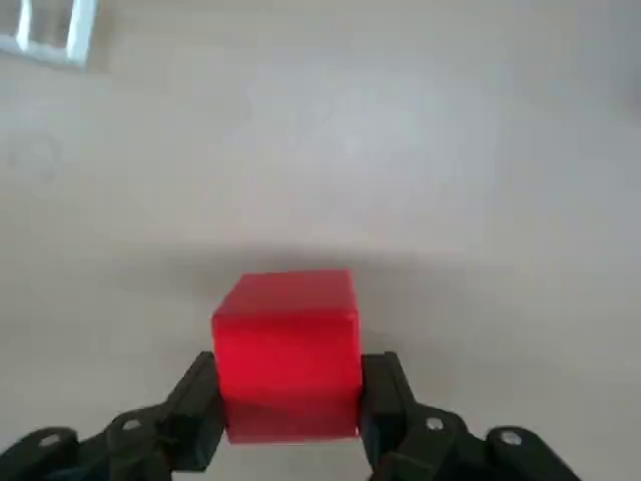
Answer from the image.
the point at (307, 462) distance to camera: 242 mm.
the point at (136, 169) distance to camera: 227 mm.
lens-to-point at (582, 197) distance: 220 mm.
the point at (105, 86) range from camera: 222 mm.
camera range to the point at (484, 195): 221 mm.
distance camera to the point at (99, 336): 238 mm.
